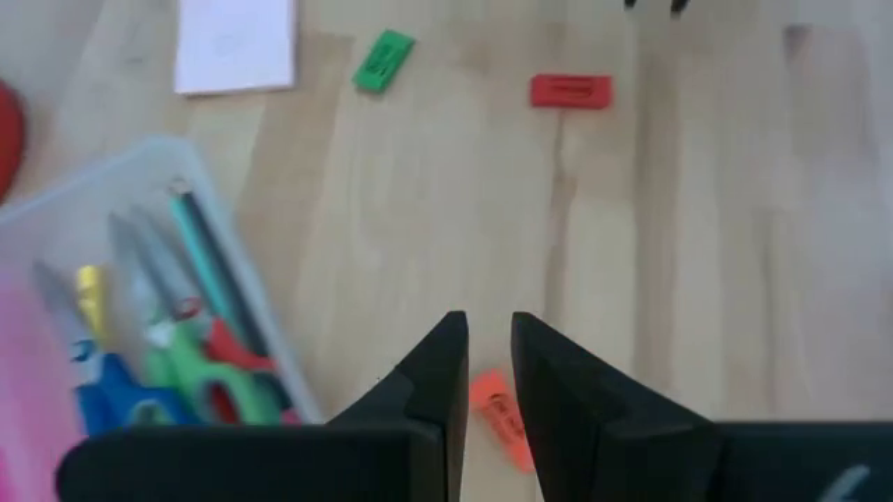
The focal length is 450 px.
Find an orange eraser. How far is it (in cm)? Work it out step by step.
Pixel: (491, 398)
Opposite edges: (480, 376), (526, 470)
Apparent size = sqrt((526 - 480)^2 + (470 - 376)^2) = 105 px
Real size ≈ 5.0 cm
Distance = focal length * real size / apparent size = 450 * 5.0 / 105 = 21.4 cm
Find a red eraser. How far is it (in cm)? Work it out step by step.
Pixel: (565, 91)
Opposite edges: (530, 90), (611, 92)
Apparent size = sqrt((611 - 530)^2 + (92 - 90)^2) = 81 px
Real size ≈ 4.9 cm
Distance = focal length * real size / apparent size = 450 * 4.9 / 81 = 27.2 cm
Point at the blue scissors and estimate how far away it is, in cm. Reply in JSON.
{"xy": [119, 403], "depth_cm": 20.5}
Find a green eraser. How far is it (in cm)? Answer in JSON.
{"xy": [392, 48], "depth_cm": 29.3}
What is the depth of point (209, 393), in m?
0.21
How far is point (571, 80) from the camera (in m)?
0.28
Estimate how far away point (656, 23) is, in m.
0.30
